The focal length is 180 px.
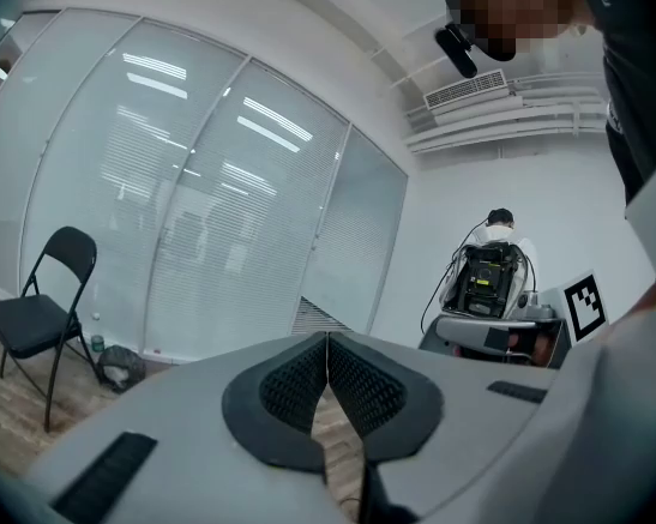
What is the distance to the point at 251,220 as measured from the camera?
1.197 m

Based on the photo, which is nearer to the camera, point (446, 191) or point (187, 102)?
point (187, 102)

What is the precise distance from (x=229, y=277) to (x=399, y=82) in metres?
2.556

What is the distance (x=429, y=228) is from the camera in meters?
1.956

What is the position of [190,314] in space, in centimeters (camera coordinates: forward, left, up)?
(105.3, 93.5, -37.9)

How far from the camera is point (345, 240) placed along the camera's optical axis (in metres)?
1.690

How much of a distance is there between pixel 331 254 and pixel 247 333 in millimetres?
959

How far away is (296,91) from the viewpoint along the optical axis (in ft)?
3.810

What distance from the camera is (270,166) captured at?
3.916ft

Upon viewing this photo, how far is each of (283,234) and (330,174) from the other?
2.243ft

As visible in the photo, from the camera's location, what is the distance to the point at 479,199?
1.637m

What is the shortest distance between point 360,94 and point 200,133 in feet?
5.552

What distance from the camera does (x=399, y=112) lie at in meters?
1.888

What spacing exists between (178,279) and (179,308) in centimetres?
19.9

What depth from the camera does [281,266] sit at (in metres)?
1.380

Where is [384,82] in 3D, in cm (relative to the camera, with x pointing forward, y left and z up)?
(165.6, -75.1, 232.9)

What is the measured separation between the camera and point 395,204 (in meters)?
2.039

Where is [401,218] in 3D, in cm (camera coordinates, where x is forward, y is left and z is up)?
(213.7, -92.0, 53.1)

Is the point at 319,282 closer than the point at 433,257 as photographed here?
Yes

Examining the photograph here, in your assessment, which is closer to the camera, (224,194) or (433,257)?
(224,194)

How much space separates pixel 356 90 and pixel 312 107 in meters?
0.701
